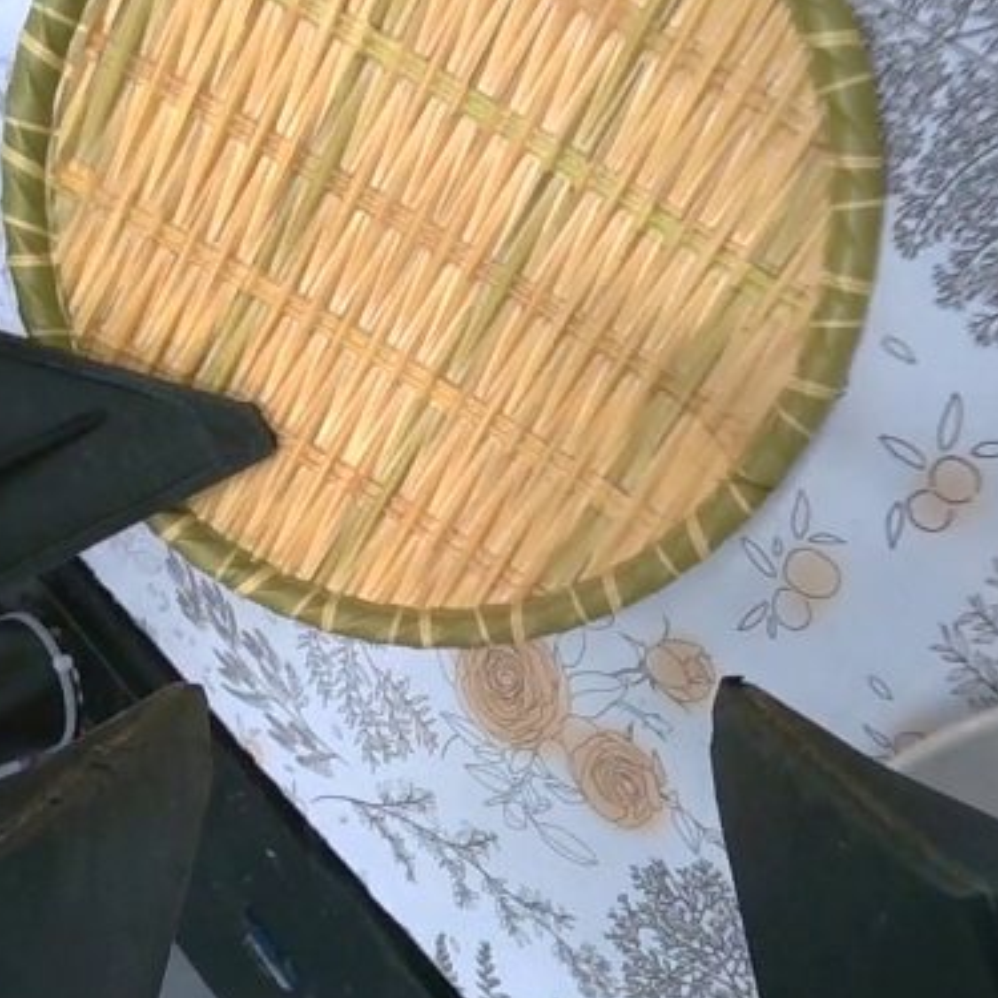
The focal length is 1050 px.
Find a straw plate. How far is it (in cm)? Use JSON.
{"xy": [506, 203], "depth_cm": 21.6}
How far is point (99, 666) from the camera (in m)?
0.451
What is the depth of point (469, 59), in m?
0.207
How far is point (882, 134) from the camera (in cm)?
19.6
